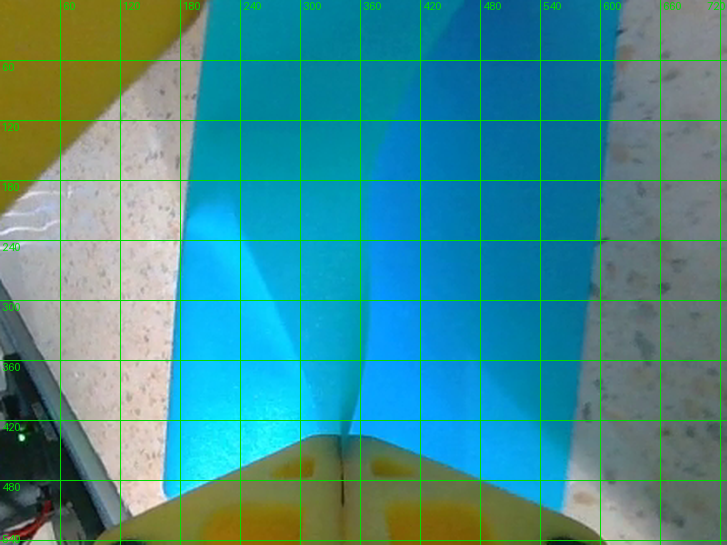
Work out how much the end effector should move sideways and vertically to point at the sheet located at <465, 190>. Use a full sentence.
The planar move that aligns the end effector with the sheet located at <465, 190> is 0.8 in to the right and 1.3 in up.

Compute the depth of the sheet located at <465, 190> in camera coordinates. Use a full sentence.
The depth of the sheet located at <465, 190> is 4.0 in.

